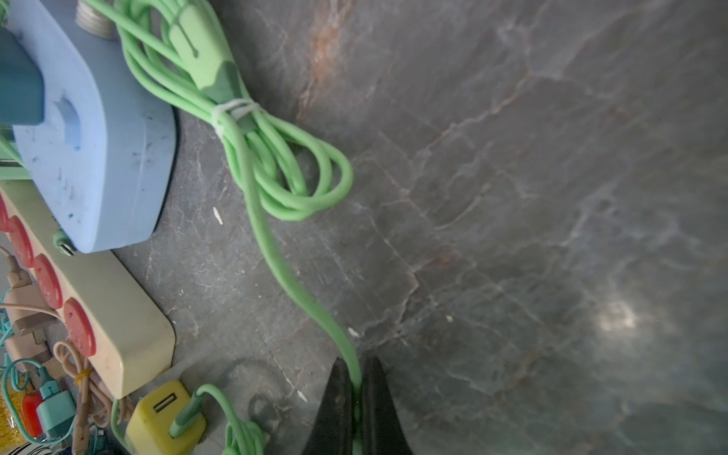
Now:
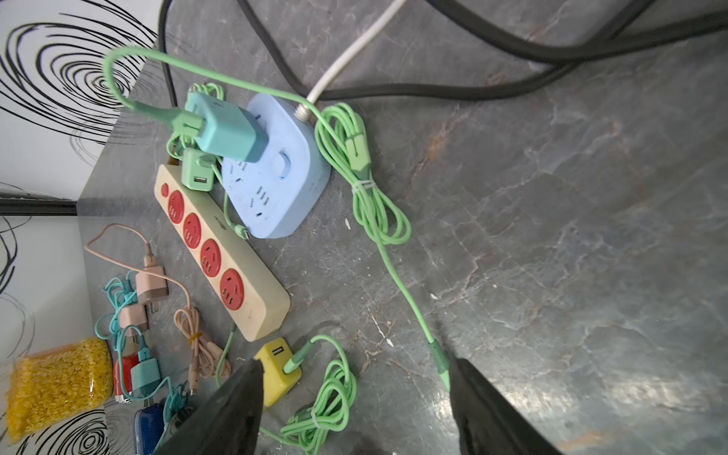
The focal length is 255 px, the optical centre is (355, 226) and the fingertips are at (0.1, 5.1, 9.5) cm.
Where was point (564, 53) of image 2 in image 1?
out of view
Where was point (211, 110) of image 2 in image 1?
out of view
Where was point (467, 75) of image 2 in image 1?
out of view
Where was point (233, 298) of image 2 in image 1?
[82, 342]
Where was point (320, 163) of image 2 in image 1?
[140, 113]
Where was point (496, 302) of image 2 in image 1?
[454, 347]
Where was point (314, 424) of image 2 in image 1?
out of view
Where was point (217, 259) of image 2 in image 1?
[53, 283]
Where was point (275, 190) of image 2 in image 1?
[76, 173]
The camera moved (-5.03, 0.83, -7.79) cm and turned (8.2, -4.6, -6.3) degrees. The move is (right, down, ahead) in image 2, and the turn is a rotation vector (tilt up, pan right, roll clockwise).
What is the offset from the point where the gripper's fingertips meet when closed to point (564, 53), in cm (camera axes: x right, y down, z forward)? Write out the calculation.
Same point in image 1: out of view, so can't triangulate
Estimated depth ≈ 11.9 cm
Right of the camera ≈ 9.8 cm
Down from the camera ≈ -7.5 cm
From the fingertips = (right, down, depth) - fingertips = (9.8, -7.5, 11.9) - (0.1, 5.1, 9.5) = (9.7, -12.6, 2.4) cm
If I closed now, would that point be between the fingertips? no
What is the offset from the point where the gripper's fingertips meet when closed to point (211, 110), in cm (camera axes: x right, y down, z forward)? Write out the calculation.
Same point in image 1: out of view, so can't triangulate
Estimated depth ≈ 17.7 cm
Right of the camera ≈ -10.0 cm
Down from the camera ≈ -7.5 cm
From the fingertips = (right, down, depth) - fingertips = (-10.0, -7.5, 17.7) - (0.1, 5.1, 9.5) = (-10.1, -12.6, 8.2) cm
If I closed now, would that point be between the fingertips? no
